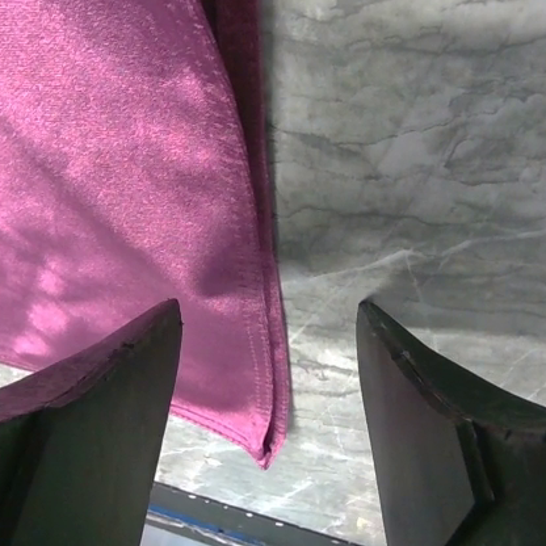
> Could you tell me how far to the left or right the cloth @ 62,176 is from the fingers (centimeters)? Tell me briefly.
My estimate is 5.6 cm left.
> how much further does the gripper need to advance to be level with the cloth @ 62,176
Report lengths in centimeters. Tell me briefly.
About 2.5 cm.
